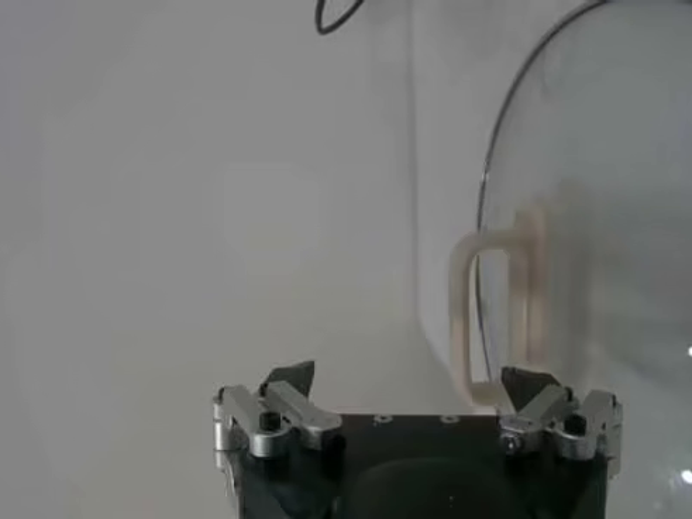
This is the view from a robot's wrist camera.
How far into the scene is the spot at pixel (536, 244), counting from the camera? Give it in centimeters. 26.6
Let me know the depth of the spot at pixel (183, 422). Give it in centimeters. 65.6
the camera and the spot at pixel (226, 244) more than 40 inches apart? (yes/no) no
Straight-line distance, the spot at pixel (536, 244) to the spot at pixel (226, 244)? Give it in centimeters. 43.1
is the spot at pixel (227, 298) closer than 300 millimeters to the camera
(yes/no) no
